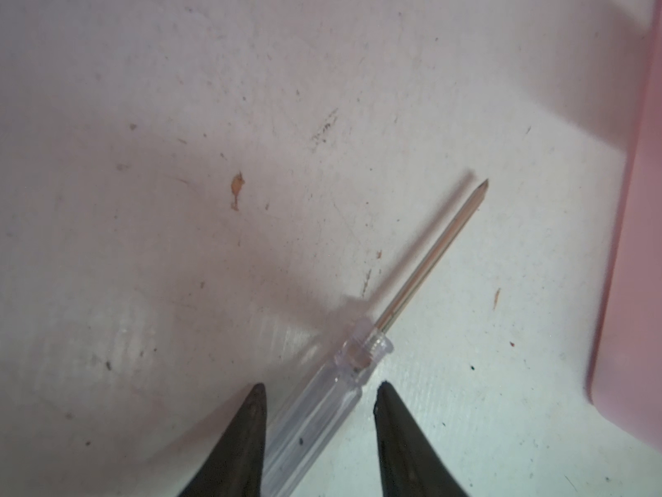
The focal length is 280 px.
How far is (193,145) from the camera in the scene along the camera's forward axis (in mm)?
81

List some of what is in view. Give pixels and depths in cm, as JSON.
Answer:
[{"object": "loose screwdriver", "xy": [353, 358], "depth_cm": 10.8}]

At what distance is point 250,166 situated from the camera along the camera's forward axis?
0.287 ft

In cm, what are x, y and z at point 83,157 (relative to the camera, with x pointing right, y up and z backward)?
(-6.8, 2.3, -7.2)

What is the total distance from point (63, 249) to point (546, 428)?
0.23 meters

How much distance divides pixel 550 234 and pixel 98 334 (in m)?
0.19

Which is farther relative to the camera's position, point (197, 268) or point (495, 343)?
point (495, 343)

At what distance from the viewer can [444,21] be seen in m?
0.10

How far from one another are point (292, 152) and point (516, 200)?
104 mm

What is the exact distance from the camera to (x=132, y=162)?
0.08 meters

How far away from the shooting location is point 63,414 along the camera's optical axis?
7.8 cm

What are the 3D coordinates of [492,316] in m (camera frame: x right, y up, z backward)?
(0.075, -0.029, -0.132)

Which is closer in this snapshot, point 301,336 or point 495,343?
point 301,336

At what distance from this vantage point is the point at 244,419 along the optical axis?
7.6cm

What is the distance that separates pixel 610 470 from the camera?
7.36 inches

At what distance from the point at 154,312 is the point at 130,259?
0.053 ft

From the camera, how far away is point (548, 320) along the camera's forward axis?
14.7cm
